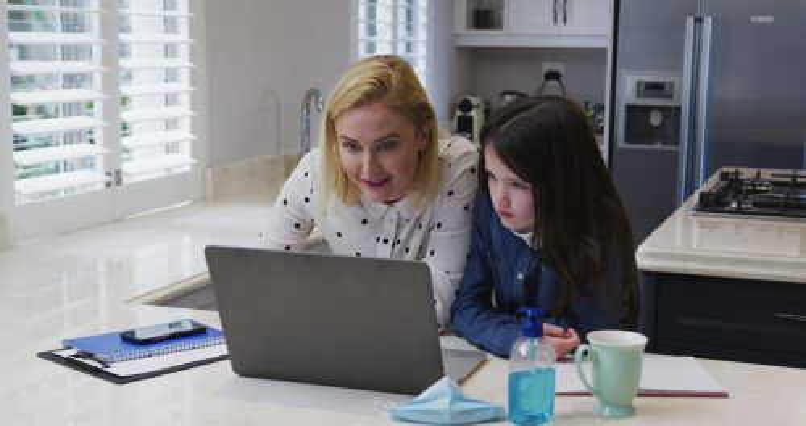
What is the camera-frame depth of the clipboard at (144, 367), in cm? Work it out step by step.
Opposite edges: (39, 357), (228, 357)
Actual size across the line of sight: about 30.7 cm
Apparent size = 228 - 39 = 189 px
Focal length: about 1100 px
Depth = focal length * actual size / apparent size = 1100 * 30.7 / 189 = 178.7 cm
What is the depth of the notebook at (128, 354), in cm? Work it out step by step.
Opposite edges: (46, 359), (222, 330)
Actual size across the line of sight: about 29.8 cm
Apparent size = sqrt((222 - 46)^2 + (359 - 330)^2) = 178 px
Depth = focal length * actual size / apparent size = 1100 * 29.8 / 178 = 184.2 cm
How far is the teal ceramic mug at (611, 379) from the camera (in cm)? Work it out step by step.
Opposite edges: (611, 330), (611, 417)
Actual size across the line of sight: about 12.2 cm
Apparent size = 417 - 330 = 87 px
Depth = focal length * actual size / apparent size = 1100 * 12.2 / 87 = 154.3 cm
